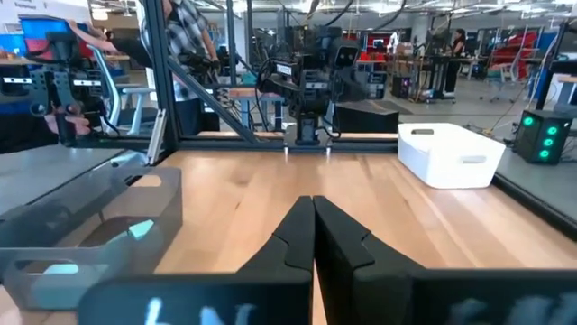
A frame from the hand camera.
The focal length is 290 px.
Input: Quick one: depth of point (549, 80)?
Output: 11.8 feet
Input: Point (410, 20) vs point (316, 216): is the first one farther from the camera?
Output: Yes
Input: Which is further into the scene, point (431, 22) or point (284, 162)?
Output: Point (431, 22)
